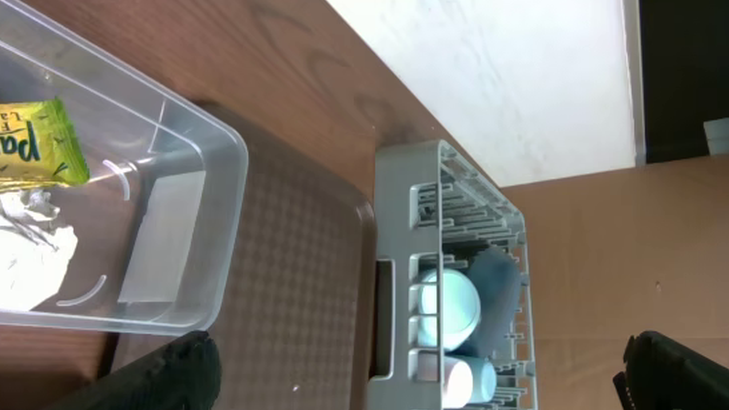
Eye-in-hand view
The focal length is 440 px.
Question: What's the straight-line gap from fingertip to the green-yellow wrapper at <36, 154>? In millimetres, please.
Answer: 248 mm

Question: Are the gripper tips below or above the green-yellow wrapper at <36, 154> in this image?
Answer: Below

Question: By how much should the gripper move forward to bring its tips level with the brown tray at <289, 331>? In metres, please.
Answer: 0.262 m

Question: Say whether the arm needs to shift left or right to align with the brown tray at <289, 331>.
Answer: Left

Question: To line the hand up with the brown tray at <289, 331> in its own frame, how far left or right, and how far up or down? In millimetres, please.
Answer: Left by 133 mm, down by 238 mm

